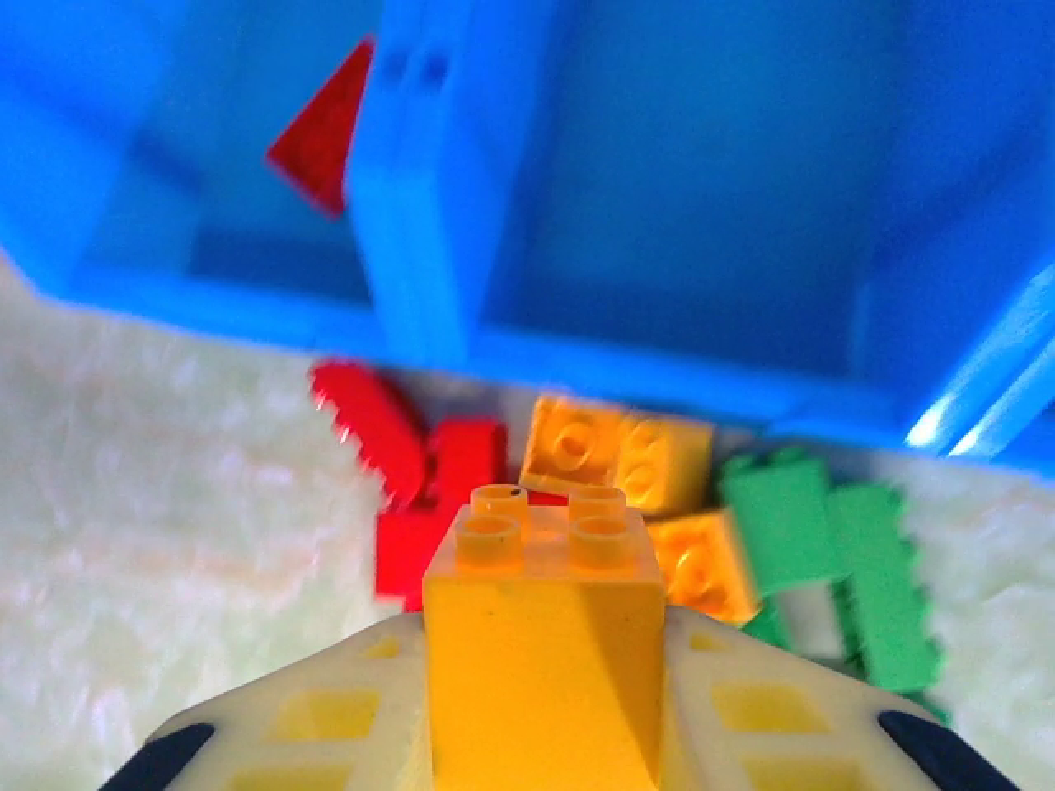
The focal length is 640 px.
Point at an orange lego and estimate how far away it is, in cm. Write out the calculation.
Position in the image: (544, 594)
Opposite edges: (429, 638), (661, 638)
Size in the image = 661 − 429 = 232 px
Physical size ≈ 2.9 cm
Distance = focal length × physical size ÷ size in the image = 640 × 2.9 ÷ 232 = 8.0 cm
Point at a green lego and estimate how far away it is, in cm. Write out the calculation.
Position in the image: (775, 495)
Opposite edges: (768, 459), (796, 585)
Size in the image = √((796 − 768)² + (585 − 459)²) = 129 px
Physical size ≈ 4.1 cm
Distance = focal length × physical size ÷ size in the image = 640 × 4.1 ÷ 129 = 20.3 cm
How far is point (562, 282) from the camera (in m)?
0.256
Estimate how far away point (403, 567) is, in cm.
22.5
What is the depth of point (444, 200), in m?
0.165
